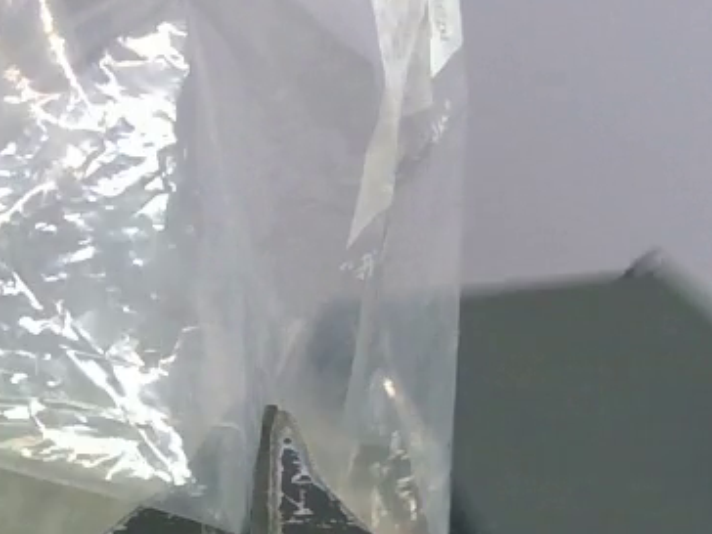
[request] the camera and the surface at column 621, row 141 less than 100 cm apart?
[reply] Yes
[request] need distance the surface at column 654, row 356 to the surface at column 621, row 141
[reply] 21.7 cm
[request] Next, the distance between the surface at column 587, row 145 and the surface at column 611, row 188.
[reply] 4.3 cm
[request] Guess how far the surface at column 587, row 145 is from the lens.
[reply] 65.9 cm
